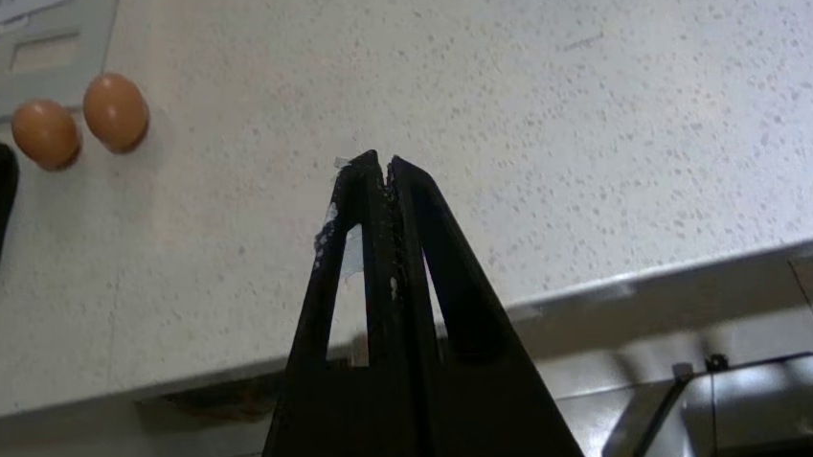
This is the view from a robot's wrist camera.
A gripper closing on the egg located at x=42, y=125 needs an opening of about 4.6 centimetres.
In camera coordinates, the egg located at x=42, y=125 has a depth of 47.7 centimetres.
